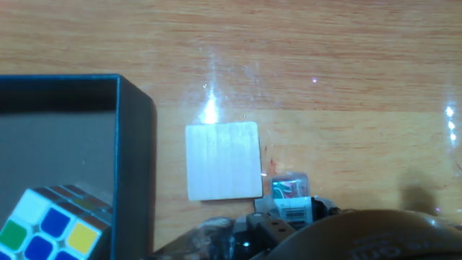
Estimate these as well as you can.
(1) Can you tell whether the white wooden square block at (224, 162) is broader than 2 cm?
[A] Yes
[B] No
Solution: A
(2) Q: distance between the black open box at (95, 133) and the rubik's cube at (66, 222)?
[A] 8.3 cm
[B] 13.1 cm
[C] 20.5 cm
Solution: A
